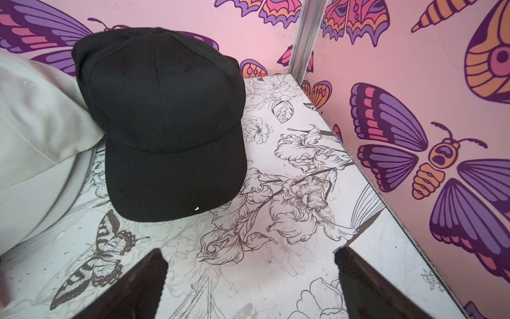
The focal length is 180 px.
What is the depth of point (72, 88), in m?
0.222
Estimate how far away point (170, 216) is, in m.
0.194
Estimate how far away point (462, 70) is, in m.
0.192
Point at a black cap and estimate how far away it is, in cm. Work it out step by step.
Position in the image: (162, 88)
Edge pixels: (145, 28), (196, 213)
Apparent size = sqrt((196 - 145)**2 + (213 - 28)**2) = 192 px
Real size ~ 21.0 cm
Depth = focal length * real size / apparent size = 180 * 21.0 / 192 = 19.7 cm
